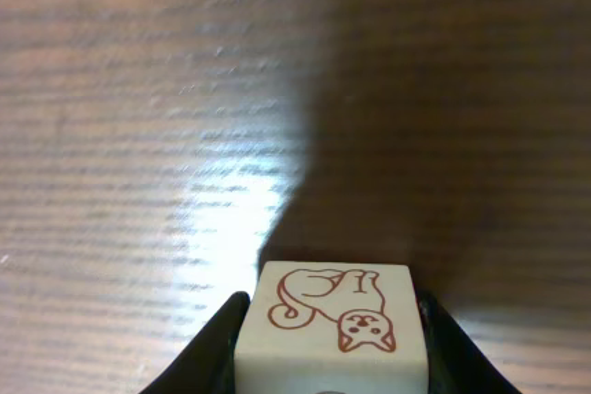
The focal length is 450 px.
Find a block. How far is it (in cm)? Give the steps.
Position in the image: (331, 358)
Edges: (238, 338), (422, 338)
Size in the image = 422 - 238 = 184 px
Actual size ≈ 3.1 cm
Depth = focal length × actual size / size in the image = 450 × 3.1 / 184 = 7.6 cm
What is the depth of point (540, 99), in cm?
7.9
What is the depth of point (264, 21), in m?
0.082
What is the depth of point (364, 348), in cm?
7.1
